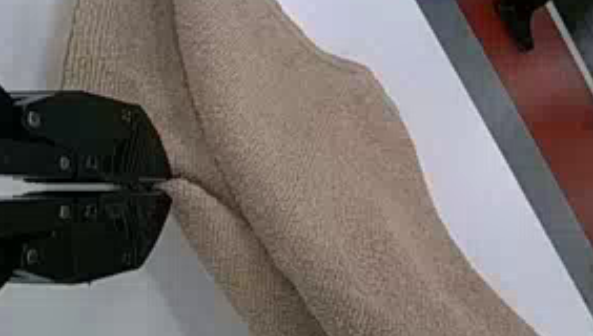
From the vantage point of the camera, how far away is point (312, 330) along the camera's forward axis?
226 mm

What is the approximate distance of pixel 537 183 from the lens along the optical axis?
1.903 m

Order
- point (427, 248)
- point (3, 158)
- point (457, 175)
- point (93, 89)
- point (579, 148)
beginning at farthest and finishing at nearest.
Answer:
point (579, 148)
point (457, 175)
point (427, 248)
point (93, 89)
point (3, 158)

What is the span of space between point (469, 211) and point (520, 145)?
1793 mm

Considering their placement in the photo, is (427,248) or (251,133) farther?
(427,248)

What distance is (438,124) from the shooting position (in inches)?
13.37

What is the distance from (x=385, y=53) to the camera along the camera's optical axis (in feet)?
1.083

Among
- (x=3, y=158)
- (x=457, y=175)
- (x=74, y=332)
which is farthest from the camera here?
(x=457, y=175)

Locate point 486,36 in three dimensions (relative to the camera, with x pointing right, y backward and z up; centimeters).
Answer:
(86.0, -202.4, 59.3)

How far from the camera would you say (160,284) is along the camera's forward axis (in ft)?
0.667

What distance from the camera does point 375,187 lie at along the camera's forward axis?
276 mm

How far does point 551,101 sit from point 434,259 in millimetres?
2280

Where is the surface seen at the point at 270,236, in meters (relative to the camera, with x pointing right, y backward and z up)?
(-0.012, -0.221, -0.033)

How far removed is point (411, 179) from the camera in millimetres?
298

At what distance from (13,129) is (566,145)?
8.070 ft

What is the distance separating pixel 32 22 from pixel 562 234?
214.6 centimetres

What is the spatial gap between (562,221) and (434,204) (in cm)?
196.5

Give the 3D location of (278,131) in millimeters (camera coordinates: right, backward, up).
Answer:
(-9, -244, 19)

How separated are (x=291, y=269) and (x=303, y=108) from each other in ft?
0.311

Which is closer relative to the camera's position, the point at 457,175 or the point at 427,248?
the point at 427,248

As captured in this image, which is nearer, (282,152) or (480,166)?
(282,152)

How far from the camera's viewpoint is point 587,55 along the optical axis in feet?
8.591

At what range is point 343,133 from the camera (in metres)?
0.278
